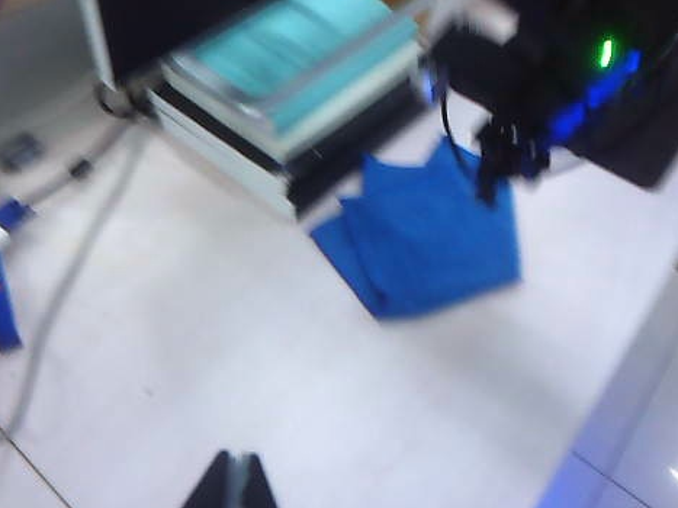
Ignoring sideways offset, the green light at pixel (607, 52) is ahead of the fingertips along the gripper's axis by 32.2 centimeters.
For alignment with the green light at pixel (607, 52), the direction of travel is right.
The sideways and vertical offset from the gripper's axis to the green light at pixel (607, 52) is 18.8 centimeters right and 3.6 centimeters down.
